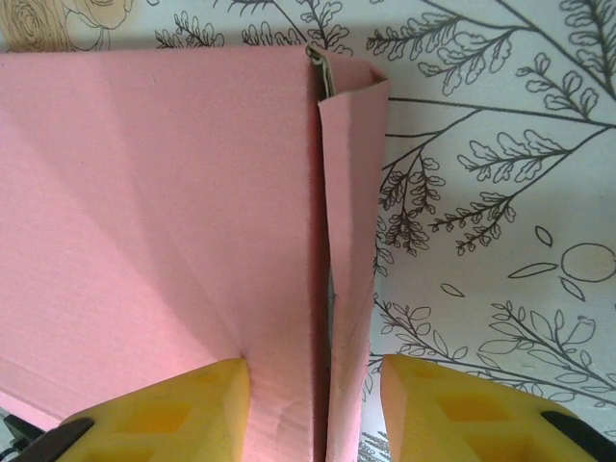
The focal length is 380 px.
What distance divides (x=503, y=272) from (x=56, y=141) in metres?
0.11

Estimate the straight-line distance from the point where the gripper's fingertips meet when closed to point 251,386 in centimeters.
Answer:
1.7

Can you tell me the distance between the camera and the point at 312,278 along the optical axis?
75mm

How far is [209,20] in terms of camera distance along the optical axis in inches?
3.58

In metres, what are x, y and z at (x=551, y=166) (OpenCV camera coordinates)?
(0.045, -0.012, 0.069)

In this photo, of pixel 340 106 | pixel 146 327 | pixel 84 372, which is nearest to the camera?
pixel 340 106

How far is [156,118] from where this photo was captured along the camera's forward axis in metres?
0.08

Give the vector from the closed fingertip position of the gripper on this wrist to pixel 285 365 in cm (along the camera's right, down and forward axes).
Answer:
(-0.7, -0.4, -0.6)

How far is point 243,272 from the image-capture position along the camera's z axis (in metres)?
0.08

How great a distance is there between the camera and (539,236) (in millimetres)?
75

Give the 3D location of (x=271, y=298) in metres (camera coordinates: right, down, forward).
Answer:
(-0.008, 0.015, 0.081)

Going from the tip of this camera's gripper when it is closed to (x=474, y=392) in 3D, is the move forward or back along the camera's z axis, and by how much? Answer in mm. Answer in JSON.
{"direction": "back", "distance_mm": 22}

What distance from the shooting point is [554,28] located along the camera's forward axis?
0.06 meters

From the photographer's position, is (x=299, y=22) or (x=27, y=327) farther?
(x=27, y=327)

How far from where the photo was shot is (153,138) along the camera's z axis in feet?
0.26

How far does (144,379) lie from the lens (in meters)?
0.12

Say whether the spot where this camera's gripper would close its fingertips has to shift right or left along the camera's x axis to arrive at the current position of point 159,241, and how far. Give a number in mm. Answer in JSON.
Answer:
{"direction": "left", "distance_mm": 37}

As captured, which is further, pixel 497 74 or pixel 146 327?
pixel 146 327

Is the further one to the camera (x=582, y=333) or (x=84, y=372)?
(x=84, y=372)

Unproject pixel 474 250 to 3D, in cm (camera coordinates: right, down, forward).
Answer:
(3.6, 0.4, 8.3)

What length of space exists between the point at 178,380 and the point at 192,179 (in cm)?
4.2

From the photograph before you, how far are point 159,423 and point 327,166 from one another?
5.7 cm

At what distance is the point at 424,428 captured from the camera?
6.1 cm

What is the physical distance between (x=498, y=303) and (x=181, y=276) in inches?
2.94

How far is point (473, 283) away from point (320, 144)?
5.0 centimetres

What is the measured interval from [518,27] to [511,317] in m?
0.06

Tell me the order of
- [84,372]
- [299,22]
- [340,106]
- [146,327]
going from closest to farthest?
[340,106] < [299,22] < [146,327] < [84,372]
